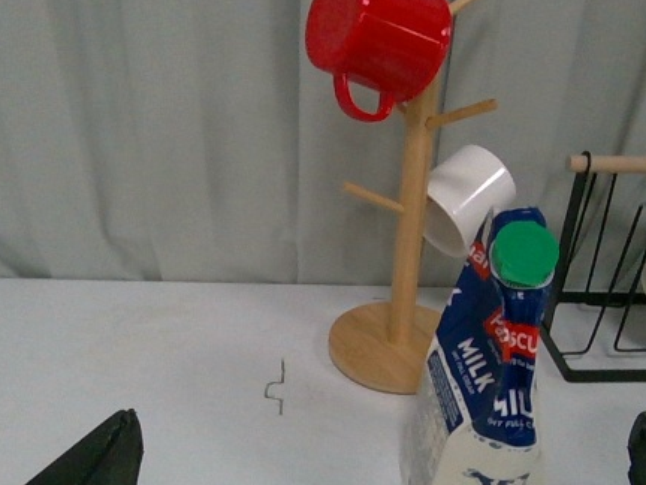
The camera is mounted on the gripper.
The lateral offset of the milk carton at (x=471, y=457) from the gripper fingertips is 72 mm to the right.
The left/right displacement of the cup at (x=377, y=30) relative to the tool tip is 26 mm to the right.
The distance from the fingertips to the green cap is 203 mm.
To be level with the cup at (x=377, y=30), the gripper must still advance 305 mm.
From where the picture was taken, the milk carton is about 316 mm away.
